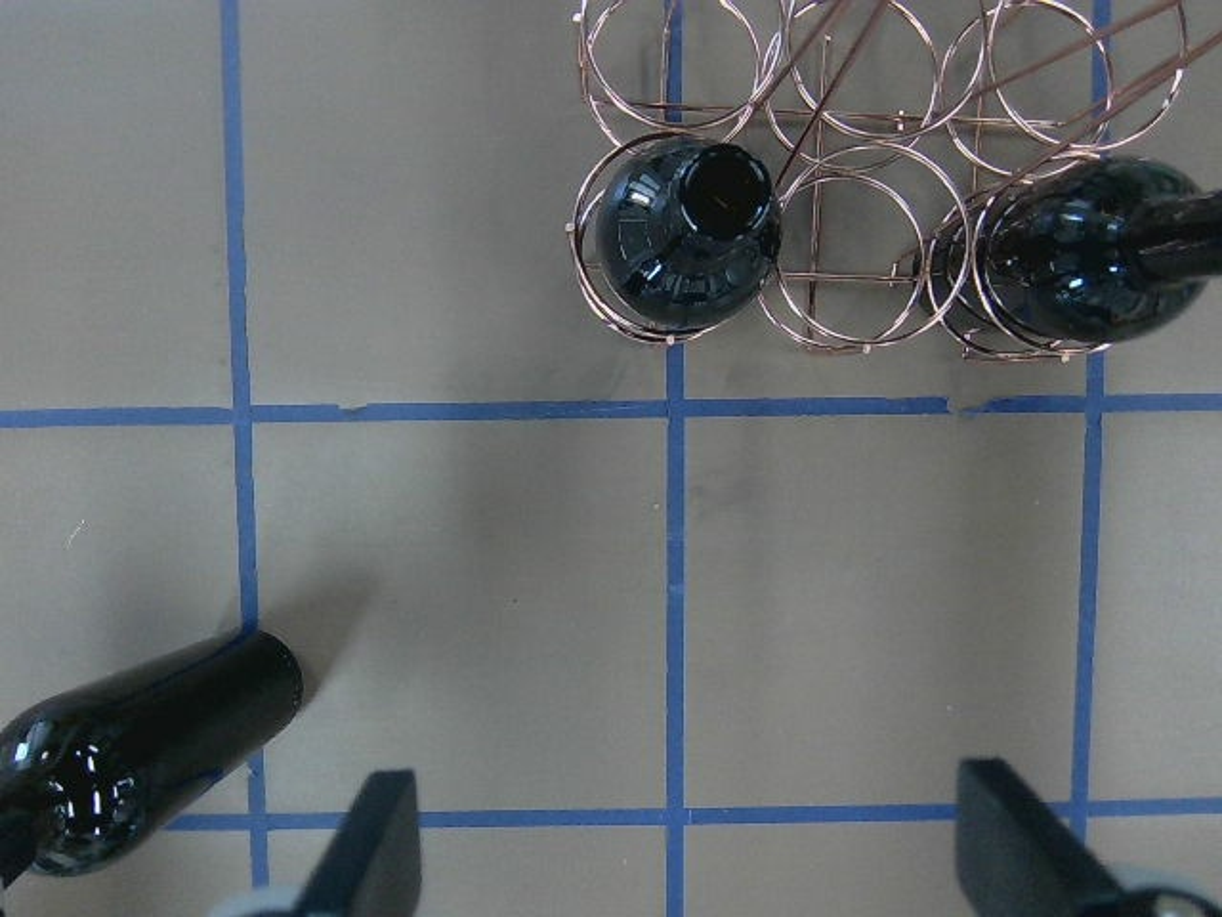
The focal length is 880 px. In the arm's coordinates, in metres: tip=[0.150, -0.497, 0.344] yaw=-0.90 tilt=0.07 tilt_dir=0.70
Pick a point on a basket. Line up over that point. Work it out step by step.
Basket: at (841, 251)
Where the gripper would land: (640, 545)
Gap right in the picture ≈ 0.115 m
Gap up in the picture ≈ 0.164 m
Picture right, in the arm's axes = (cos(yaw), sin(yaw)) = (cos(-0.90), sin(-0.90)) = (0.622, -0.783)
Picture up, in the arm's axes = (-sin(yaw), cos(yaw)) = (0.783, 0.622)
Move = gap right * picture right + gap up * picture up = 0.115 * (0.622, -0.783) + 0.164 * (0.783, 0.622) = (0.200, 0.012) m
Target = tip + move = (0.150, -0.497) + (0.200, 0.012) = (0.350, -0.485) m
Distance to move = sqrt(0.200^2 + 0.012^2) = 0.200 m
Lined up already (within 0.02 m)? 0.200 >= 0.02, so no
